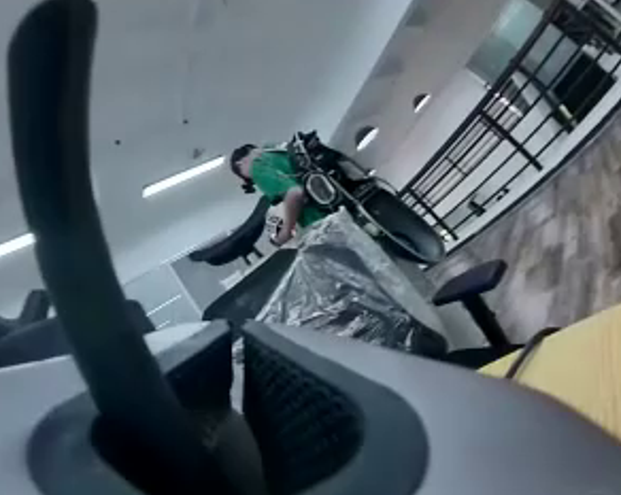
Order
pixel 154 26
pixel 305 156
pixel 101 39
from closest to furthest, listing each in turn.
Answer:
pixel 305 156
pixel 101 39
pixel 154 26

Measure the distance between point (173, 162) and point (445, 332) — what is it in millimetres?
4739

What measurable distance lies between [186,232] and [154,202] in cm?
72.0

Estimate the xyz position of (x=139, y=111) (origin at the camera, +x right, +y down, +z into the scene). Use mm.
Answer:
(-2090, -1643, 3329)

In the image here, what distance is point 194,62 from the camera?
128.71 inches

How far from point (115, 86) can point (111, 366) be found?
3793 millimetres

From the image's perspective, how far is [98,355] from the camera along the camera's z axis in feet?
0.225

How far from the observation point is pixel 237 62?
3708 millimetres

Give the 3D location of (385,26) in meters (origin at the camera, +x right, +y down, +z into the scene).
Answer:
(0.933, -2.308, 2.996)

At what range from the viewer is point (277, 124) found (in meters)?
4.729

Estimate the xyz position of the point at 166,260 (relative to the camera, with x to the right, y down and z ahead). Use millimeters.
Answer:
(-2080, 251, 4466)

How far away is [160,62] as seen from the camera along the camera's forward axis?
2.934 metres

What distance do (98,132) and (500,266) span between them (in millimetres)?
4033

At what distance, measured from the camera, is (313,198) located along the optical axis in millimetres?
1396

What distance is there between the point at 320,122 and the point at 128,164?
2.821m

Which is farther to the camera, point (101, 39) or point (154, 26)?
point (154, 26)

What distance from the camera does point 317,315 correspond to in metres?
0.948

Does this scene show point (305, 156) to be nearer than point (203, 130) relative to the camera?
Yes

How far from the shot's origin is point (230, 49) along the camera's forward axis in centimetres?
344.5

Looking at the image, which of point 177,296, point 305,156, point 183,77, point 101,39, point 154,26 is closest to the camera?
point 305,156

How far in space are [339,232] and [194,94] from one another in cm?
372.5

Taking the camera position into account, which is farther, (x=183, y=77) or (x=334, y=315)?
(x=183, y=77)

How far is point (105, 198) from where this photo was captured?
4108 millimetres
